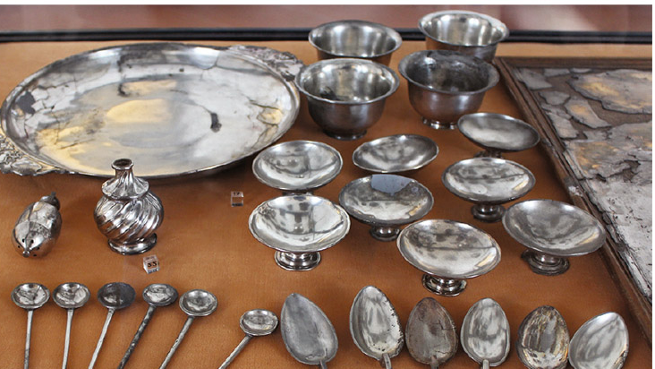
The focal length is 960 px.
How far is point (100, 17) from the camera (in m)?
1.58
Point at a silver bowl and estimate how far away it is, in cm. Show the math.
Position in the image: (447, 253)
Opposite edges: (398, 244), (499, 261)
Apparent size = sqrt((499 - 398)**2 + (261 - 244)**2) = 102 px
Real size ~ 9.8 cm
Distance from the camera = focal length * real size / apparent size = 960 * 9.8 / 102 = 92.2 cm
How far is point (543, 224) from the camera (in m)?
0.95
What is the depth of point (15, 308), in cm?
91.3
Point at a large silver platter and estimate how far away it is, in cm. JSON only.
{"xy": [144, 110], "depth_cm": 119.4}
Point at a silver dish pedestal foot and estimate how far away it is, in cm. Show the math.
Position in the image: (545, 262)
Opposite edges: (521, 256), (567, 269)
Apparent size = sqrt((567 - 521)**2 + (269 - 256)**2) = 48 px
Real size ~ 4.7 cm
Distance from the camera = focal length * real size / apparent size = 960 * 4.7 / 48 = 94.0 cm
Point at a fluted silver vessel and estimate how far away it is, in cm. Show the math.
Position in the image: (128, 211)
Opposite edges: (121, 158), (134, 253)
Apparent size = sqrt((134 - 121)**2 + (253 - 158)**2) = 96 px
Real size ~ 9.3 cm
Distance from the camera = focal length * real size / apparent size = 960 * 9.3 / 96 = 93.0 cm
